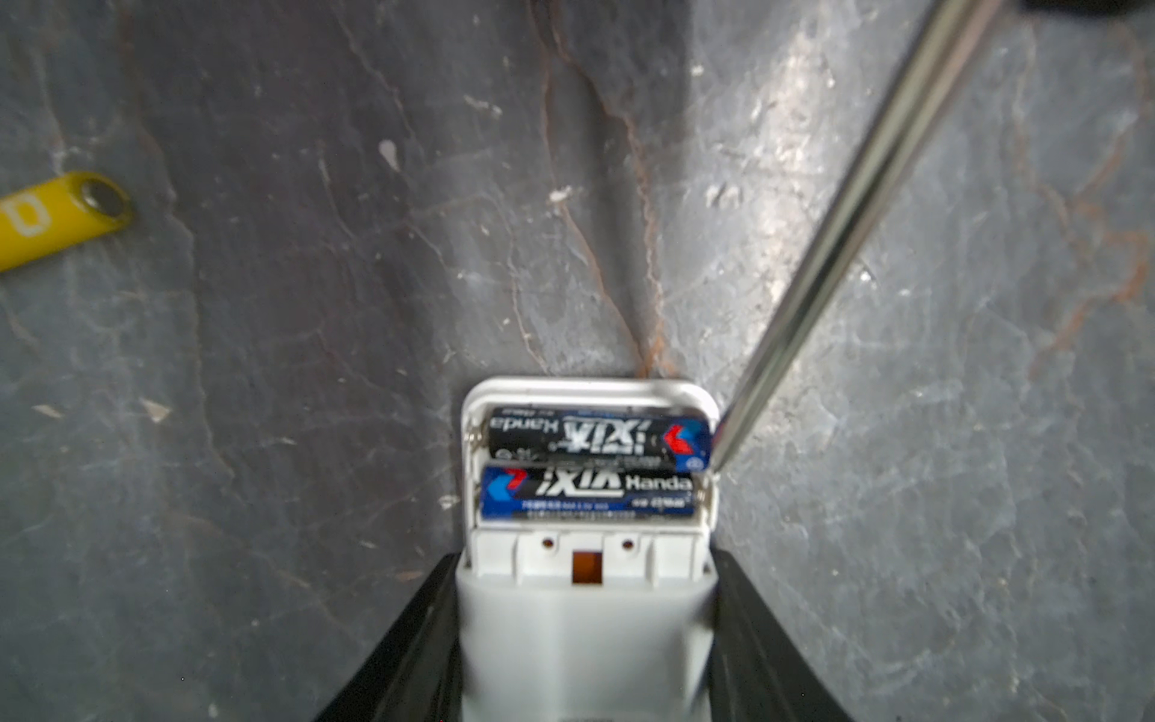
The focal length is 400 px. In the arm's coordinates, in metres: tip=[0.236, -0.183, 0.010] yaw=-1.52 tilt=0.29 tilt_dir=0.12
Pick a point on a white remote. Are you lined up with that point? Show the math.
White remote: pixel (588, 638)
Spot straight below the gripper: (581, 582)
Error right in the image ≈ 0.001 m
Error up in the image ≈ 0.001 m
Image right, in the arm's axes = (cos(yaw), sin(yaw)) = (cos(-1.52), sin(-1.52)) = (0.051, -0.999)
Image up, in the arm's axes = (-sin(yaw), cos(yaw)) = (0.999, 0.051)
Move = error right · image right + error up · image up = 0.001 · (0.051, -0.999) + 0.001 · (0.999, 0.051) = (0.001, -0.001) m
New position = tip + move = (0.236, -0.183) + (0.001, -0.001) = (0.237, -0.184) m
Length of the move = √(0.001² + (-0.001)²) = 0.001 m
Lined up (within 0.02 m)? 0.001 < 0.02, so yes
